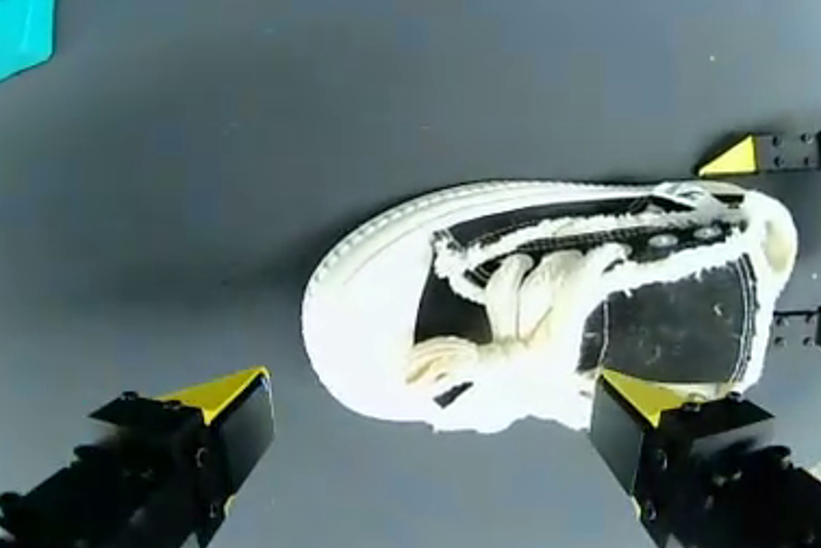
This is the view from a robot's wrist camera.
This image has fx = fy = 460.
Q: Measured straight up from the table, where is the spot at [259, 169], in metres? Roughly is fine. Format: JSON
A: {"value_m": 0.00}
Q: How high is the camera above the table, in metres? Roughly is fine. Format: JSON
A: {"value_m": 0.22}
